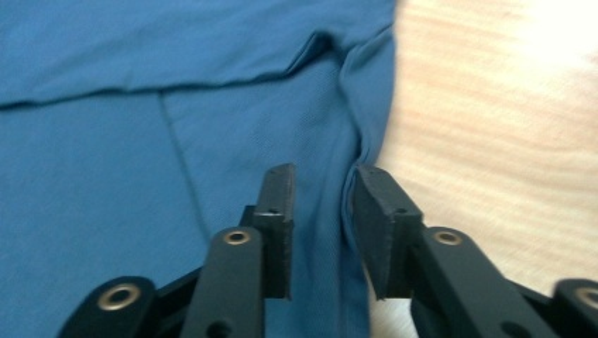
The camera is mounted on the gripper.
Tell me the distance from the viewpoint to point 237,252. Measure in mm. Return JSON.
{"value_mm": 64}

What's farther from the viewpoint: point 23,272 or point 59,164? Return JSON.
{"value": "point 59,164"}

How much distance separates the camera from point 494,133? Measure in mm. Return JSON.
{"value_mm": 134}

